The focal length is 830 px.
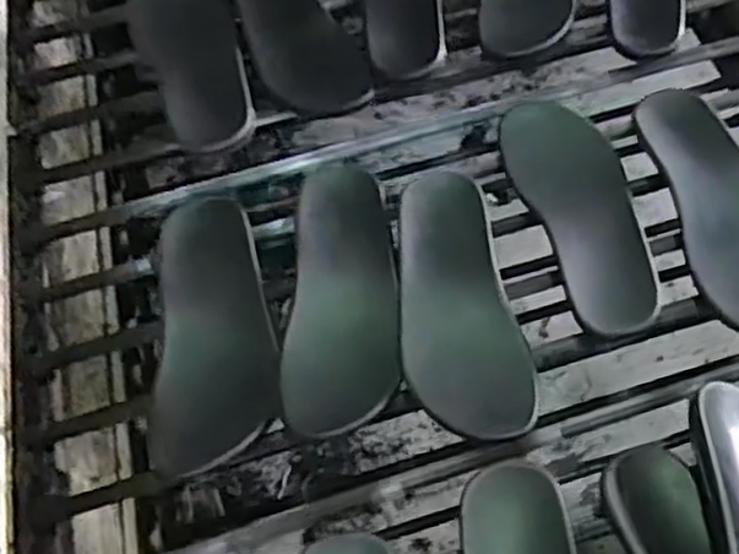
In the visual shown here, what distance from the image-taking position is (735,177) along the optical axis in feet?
2.123

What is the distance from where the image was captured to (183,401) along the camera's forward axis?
661 millimetres

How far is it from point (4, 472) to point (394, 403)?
26.5cm

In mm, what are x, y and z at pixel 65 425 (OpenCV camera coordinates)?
(-224, 119, 718)

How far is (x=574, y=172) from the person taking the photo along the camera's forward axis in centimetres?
69.4

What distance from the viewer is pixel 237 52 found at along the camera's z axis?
861 millimetres

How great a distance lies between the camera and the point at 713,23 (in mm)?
1119

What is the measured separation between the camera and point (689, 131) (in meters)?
0.675

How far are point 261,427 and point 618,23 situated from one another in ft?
1.593

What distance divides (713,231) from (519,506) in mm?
279

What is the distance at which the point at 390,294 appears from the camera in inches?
26.11

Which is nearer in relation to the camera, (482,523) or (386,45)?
(482,523)

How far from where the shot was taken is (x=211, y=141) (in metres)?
0.812

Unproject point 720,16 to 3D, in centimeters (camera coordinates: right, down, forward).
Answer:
(48.7, -36.6, 111.0)

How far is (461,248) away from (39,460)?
0.352m

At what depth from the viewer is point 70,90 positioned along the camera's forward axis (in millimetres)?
1222

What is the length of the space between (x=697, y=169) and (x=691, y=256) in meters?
0.082

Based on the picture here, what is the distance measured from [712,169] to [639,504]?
0.979 feet

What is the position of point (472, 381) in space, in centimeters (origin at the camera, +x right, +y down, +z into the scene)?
(7.7, 7.7, 60.7)
